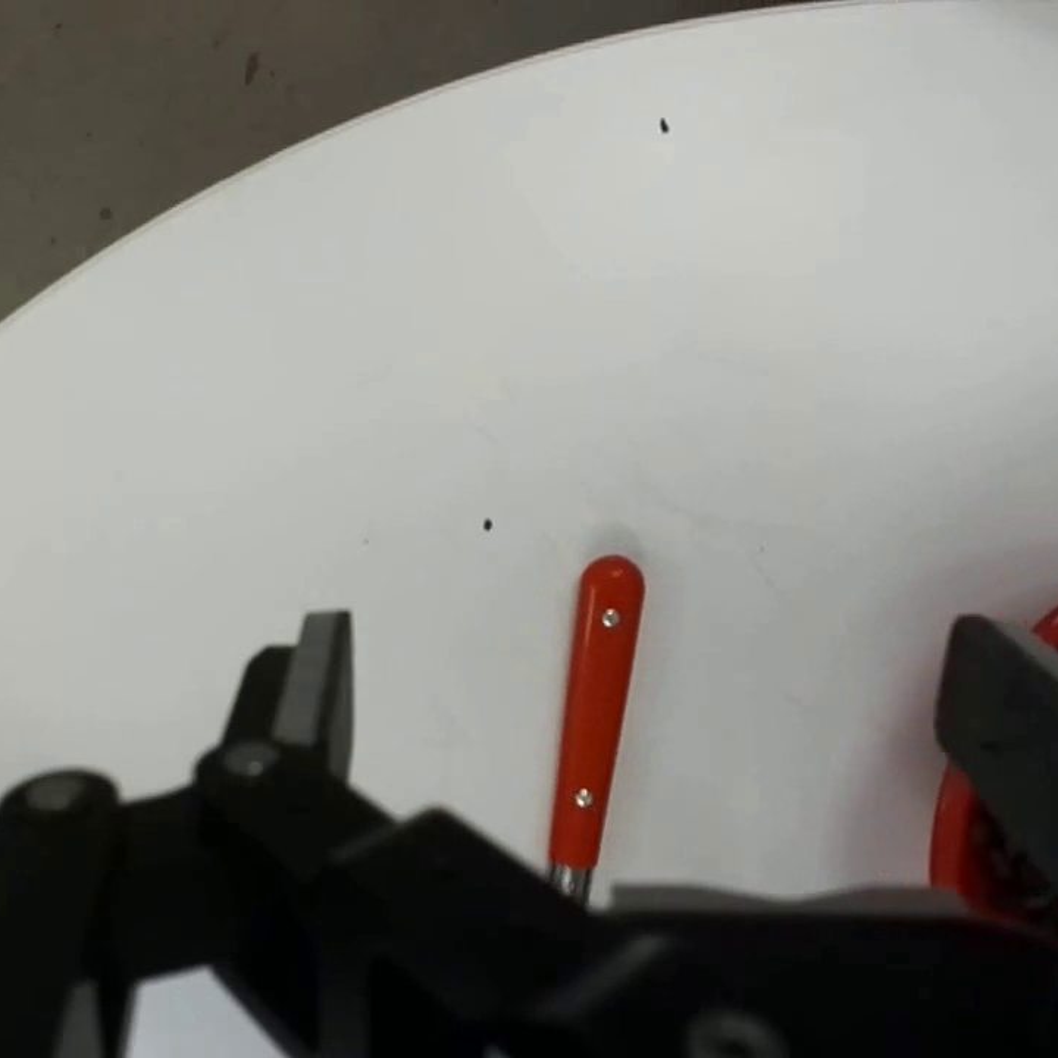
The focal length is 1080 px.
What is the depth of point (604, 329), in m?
0.307
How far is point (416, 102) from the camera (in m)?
0.311
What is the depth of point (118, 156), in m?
1.068
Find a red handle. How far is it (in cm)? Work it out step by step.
Location: (606, 626)
Edges: (566, 866), (618, 556)
Apparent span = √((618 − 566)² + (866 − 556)²) = 314 px
Real span ≈ 9.0 cm
Distance from the camera = focal length × real span / apparent span = 1080 × 9.0 / 314 = 31.0 cm
